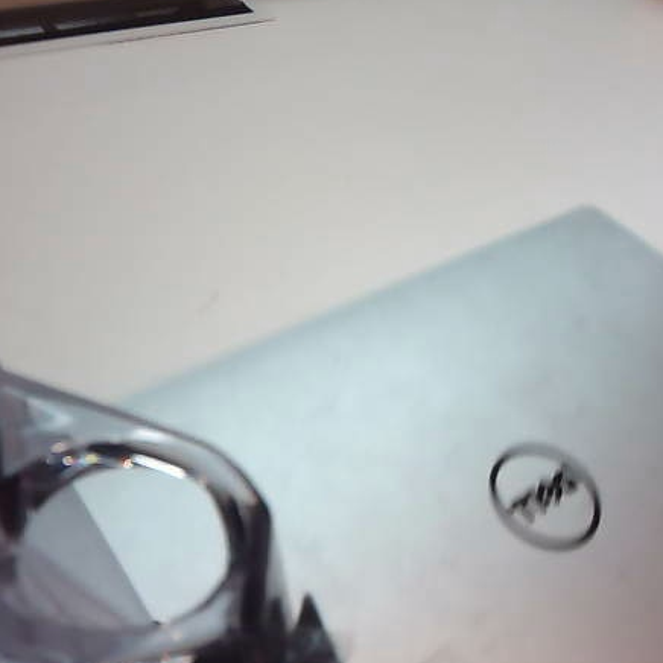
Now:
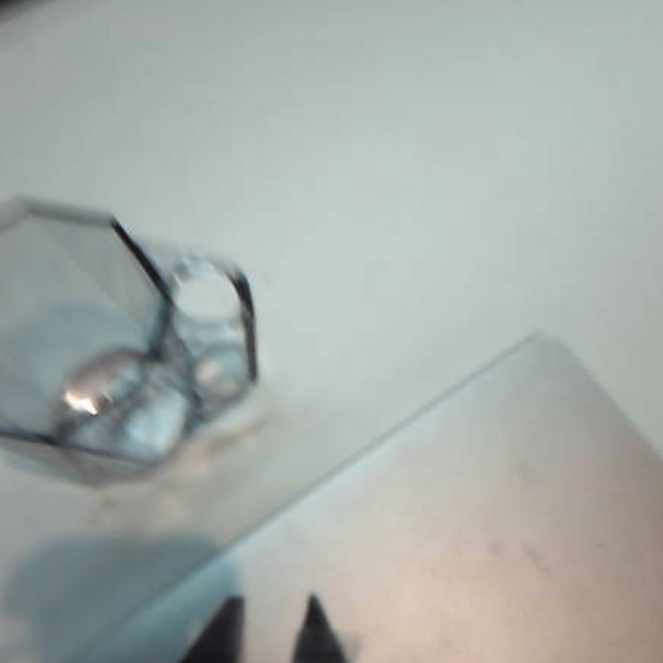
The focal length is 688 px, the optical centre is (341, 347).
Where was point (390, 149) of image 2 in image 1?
[434, 133]
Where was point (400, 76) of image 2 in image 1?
[436, 98]
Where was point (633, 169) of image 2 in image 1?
[617, 161]
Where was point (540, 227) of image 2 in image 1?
[556, 183]
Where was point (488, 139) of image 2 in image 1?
[507, 135]
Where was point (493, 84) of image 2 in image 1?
[505, 109]
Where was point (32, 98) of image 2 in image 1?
[156, 78]
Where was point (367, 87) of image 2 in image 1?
[412, 101]
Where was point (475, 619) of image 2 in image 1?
[566, 378]
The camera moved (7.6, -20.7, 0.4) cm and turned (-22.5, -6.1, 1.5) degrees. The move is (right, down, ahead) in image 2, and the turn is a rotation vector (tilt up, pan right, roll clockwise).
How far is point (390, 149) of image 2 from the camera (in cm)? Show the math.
Same point in image 1: (434, 133)
Lens distortion: small
With the camera's turn undone = (434, 133) rotated by (22.5, 6.1, -1.5) degrees = (532, -241)
Disparity in y = -241 − 149 = -390 px
Pixels from centre = -241 − 347 = -588 px
Depth = (focal length × move down − pixels from centre × move ahead) ÷ disparity = (688 × (-20.7) − (-588) × 0.4) ÷ (-390) = (-14241.6 − (-235.2)) ÷ (-390) = -14006.4 ÷ (-390) = 35.9 cm
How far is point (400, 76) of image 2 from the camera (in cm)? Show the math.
Same point in image 1: (436, 98)
Lens distortion: small
With the camera's turn undone = (436, 98) rotated by (22.5, 6.1, -1.5) degrees = (538, -298)
Disparity in y = -298 − 76 = -374 px
Pixels from centre = -298 − 347 = -645 px
Depth = (focal length × move down − pixels from centre × move ahead) ÷ disparity = (688 × (-20.7) − (-645) × 0.4) ÷ (-374) = (-14241.6 − (-258)) ÷ (-374) = -13983.6 ÷ (-374) = 37.4 cm
